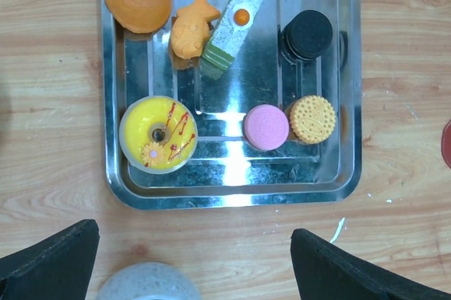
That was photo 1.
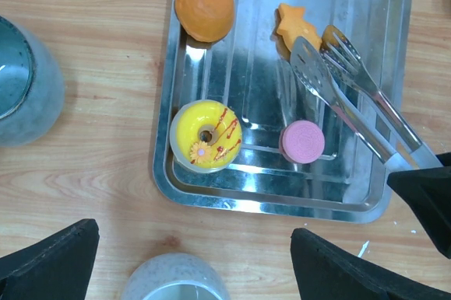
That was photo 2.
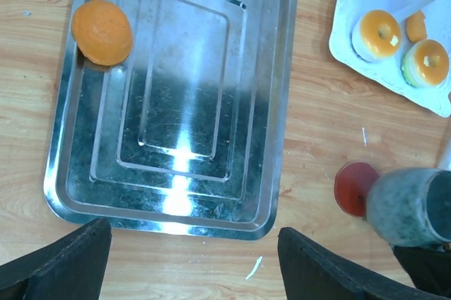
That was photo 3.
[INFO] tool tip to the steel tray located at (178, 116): 9.8 in
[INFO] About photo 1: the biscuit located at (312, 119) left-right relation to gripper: right
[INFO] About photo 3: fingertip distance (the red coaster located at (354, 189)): 15.1 in
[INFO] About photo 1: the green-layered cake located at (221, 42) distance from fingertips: 8.0 in
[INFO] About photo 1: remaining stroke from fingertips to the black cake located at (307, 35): 9.8 in
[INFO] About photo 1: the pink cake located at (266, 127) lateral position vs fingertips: right: 2.7 in
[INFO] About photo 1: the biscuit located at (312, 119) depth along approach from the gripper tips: 7.5 in
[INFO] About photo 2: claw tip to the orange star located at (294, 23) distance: 11.4 in
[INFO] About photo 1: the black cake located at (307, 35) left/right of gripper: right
